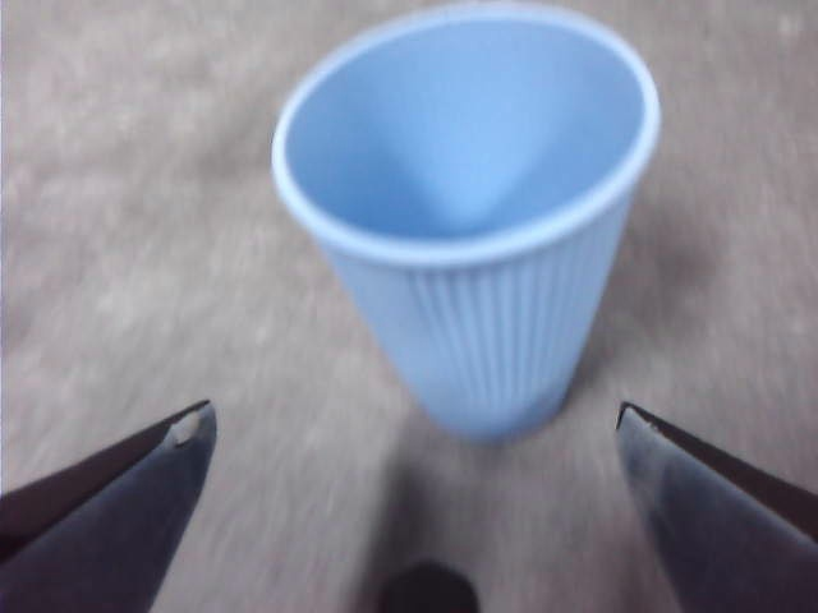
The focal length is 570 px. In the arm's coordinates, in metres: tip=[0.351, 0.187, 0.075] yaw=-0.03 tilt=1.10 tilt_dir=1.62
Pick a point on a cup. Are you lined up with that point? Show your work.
Cup: pixel (462, 153)
Going straight down, the gripper lands at: (442, 515)
Offset right in the image ≈ 0.014 m
Offset up in the image ≈ 0.079 m
Image right, in the arm's axes = (cos(yaw), sin(yaw)) = (cos(-0.03), sin(-0.03)) = (1.000, -0.030)
Image up, in the arm's axes = (-sin(yaw), cos(yaw)) = (0.030, 1.000)
Move = offset right * image right + offset up * image up = 0.014 * (1.000, -0.030) + 0.079 * (0.030, 1.000) = (0.016, 0.079) m
Goal = tip + move = (0.351, 0.187) + (0.016, 0.079) = (0.367, 0.266) m
Distance to move = sqrt(0.016^2 + 0.079^2) = 0.081 m
Lined up (within 0.02 m)? 0.081 >= 0.02, so no
